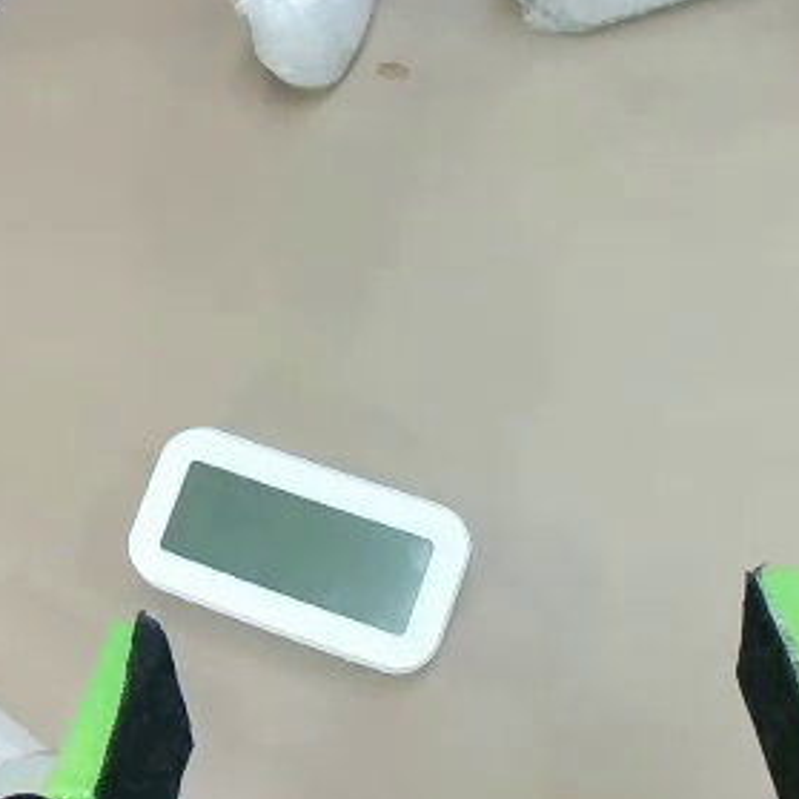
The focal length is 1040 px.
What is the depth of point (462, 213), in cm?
50.5
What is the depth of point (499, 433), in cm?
46.9
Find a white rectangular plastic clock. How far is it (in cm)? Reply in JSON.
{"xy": [333, 562], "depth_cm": 41.1}
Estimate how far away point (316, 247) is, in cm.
50.5
